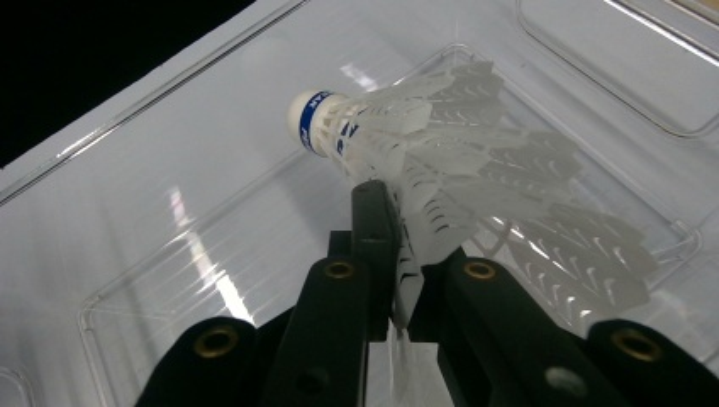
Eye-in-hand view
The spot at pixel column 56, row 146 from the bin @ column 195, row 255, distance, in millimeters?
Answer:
It's about 143 millimeters.
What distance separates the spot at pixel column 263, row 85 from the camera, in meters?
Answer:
It's 0.229 meters away.
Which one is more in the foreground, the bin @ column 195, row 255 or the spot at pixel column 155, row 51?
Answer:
It looks like the bin @ column 195, row 255 is nearer.
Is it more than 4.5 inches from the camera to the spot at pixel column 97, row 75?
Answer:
yep
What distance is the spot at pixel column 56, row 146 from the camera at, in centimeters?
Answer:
The spot at pixel column 56, row 146 sits about 24.4 centimeters away.
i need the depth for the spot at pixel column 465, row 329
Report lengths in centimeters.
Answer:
Close to 6.3 centimeters.
